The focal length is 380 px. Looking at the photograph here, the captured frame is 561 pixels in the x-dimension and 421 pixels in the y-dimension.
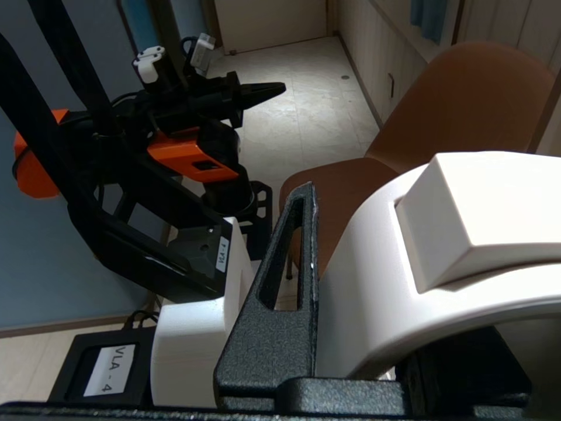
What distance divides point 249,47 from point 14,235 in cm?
267.7

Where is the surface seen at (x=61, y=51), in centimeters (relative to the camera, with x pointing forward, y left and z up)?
(25.8, 13.9, 10.2)

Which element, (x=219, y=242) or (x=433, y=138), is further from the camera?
(x=433, y=138)

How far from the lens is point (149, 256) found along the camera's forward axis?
294mm

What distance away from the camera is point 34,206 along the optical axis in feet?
3.265

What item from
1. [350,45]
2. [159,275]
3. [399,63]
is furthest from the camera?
[350,45]

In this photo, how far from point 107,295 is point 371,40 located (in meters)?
1.811

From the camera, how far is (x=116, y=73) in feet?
4.168

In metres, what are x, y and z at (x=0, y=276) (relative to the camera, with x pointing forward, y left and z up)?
(1.152, 0.782, -0.185)

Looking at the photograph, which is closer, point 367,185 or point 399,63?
point 367,185

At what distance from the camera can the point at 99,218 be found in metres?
0.276

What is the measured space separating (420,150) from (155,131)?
0.638 meters

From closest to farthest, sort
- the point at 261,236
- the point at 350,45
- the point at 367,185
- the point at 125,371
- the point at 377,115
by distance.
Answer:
the point at 125,371 → the point at 261,236 → the point at 367,185 → the point at 377,115 → the point at 350,45

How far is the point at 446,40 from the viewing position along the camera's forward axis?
1.181m

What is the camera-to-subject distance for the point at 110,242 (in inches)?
11.09

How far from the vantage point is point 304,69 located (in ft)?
9.222

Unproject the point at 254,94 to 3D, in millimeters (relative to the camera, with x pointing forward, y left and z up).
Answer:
(582, 37, 177)

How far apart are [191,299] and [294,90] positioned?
2.396 metres

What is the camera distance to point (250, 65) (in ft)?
9.788

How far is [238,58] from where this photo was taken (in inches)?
123.30

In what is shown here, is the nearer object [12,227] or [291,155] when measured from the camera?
[12,227]

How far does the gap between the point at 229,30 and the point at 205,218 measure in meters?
3.175

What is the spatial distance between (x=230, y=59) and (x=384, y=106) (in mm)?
1665
